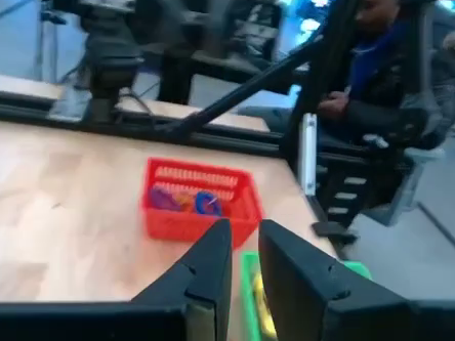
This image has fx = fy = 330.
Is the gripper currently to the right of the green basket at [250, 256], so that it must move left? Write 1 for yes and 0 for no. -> 0
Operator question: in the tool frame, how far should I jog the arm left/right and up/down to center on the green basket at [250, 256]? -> right 2.6 cm / down 15.1 cm
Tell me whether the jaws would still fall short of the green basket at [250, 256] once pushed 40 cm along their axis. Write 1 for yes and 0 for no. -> 0
